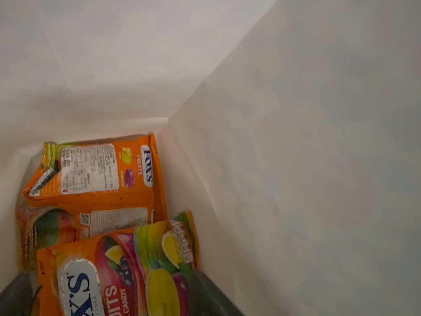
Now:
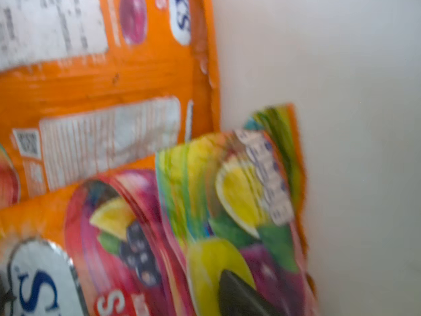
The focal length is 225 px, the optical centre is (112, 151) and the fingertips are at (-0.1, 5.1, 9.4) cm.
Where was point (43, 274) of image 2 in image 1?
[84, 275]
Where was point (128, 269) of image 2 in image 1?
[119, 277]
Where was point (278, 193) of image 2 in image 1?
[187, 249]
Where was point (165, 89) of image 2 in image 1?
[141, 203]
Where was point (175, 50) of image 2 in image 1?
[145, 189]
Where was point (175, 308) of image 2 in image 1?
[137, 297]
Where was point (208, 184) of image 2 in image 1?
[158, 242]
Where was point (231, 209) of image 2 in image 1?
[167, 255]
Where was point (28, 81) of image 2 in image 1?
[90, 196]
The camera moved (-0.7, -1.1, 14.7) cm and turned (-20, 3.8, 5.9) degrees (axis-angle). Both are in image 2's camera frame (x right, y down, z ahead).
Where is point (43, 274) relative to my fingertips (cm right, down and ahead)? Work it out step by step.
Match in image 1: (84, 275)
Lens distortion: small, but non-square pixels can throw off triangulation
Depth ≈ 8.8 cm
Right of the camera ≈ -2.7 cm
Down from the camera ≈ 4.5 cm
From the fingertips = (right, down, depth) - fingertips = (-2.7, 4.5, 8.8) - (-0.1, 5.1, 9.4) = (-2.6, -0.6, -0.6) cm
Between the fingers? maybe
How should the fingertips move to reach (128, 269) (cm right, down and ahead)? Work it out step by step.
Match in image 1: (119, 277)
Lens distortion: small, but non-square pixels can throw off triangulation
Depth ≈ 8.9 cm
Right of the camera ≈ 0.6 cm
Down from the camera ≈ 4.3 cm
From the fingertips = (right, down, depth) - fingertips = (0.6, 4.3, 8.9) - (-0.1, 5.1, 9.4) = (0.7, -0.8, -0.5) cm
Between the fingers? yes
